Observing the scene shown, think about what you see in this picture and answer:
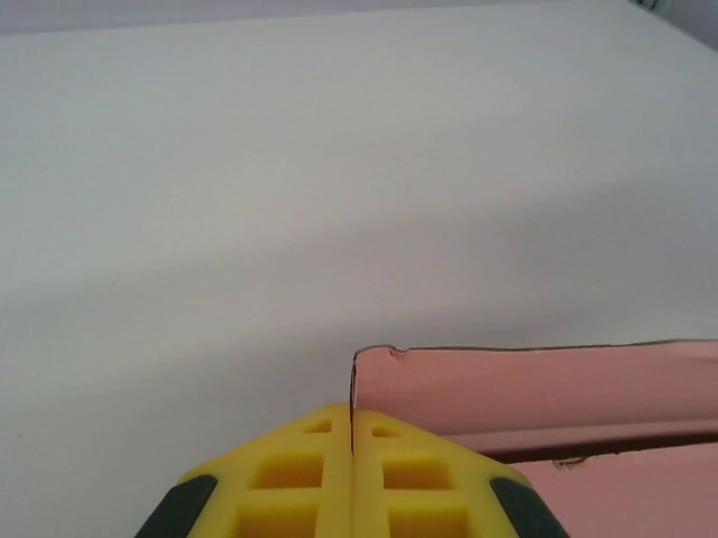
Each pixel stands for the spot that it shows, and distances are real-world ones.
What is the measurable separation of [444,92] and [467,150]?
84 mm

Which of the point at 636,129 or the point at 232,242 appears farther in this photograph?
the point at 636,129

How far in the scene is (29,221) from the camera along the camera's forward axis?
256 millimetres

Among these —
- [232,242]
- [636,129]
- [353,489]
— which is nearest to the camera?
[353,489]

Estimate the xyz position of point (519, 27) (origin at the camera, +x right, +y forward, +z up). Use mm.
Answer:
(195, 515, 285)

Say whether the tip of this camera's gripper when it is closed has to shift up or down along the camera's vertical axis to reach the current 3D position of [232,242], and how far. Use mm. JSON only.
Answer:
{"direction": "up", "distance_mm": 50}

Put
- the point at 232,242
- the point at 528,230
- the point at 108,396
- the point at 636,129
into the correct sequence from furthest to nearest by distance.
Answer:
the point at 636,129 → the point at 528,230 → the point at 232,242 → the point at 108,396

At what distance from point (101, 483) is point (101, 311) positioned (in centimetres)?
8.6

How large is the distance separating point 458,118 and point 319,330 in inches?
9.49

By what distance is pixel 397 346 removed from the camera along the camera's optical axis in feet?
0.776

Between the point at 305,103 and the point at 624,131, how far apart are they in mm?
290

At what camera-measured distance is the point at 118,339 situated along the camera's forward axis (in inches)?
8.64

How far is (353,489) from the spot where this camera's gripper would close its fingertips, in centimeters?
3.3

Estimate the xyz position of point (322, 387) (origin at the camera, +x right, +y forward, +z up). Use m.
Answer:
(-0.016, 0.218, -0.058)

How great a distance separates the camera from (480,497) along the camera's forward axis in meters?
0.059

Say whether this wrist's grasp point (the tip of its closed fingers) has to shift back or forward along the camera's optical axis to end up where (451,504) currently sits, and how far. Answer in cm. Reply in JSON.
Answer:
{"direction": "back", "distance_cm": 3.5}

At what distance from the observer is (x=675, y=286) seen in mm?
289

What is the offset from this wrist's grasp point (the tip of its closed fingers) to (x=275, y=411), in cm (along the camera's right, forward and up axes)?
(-4.0, 11.4, -3.3)

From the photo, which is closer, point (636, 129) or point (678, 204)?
point (678, 204)

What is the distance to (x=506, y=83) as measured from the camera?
0.426m

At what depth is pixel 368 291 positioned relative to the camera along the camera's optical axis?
0.256 metres

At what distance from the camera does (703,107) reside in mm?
448

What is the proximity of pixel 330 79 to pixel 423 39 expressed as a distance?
0.139 metres

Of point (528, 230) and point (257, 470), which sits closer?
point (257, 470)

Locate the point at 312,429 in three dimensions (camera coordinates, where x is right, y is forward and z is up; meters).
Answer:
(-0.008, 0.080, -0.029)

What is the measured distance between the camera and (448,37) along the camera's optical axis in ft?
1.555

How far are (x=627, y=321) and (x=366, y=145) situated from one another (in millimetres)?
215
